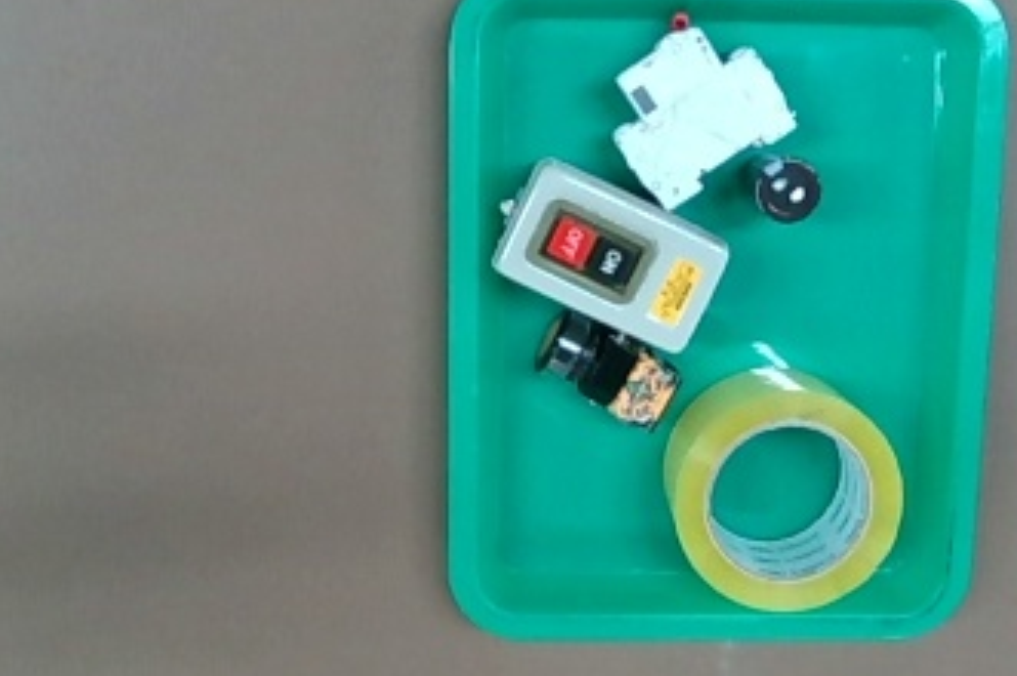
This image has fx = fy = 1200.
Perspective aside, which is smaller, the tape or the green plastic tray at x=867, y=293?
the tape
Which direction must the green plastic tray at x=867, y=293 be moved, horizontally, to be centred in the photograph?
left
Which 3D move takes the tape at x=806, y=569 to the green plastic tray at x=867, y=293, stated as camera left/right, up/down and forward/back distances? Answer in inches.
right by 1.4 inches, up by 5.3 inches, forward by 0.7 inches
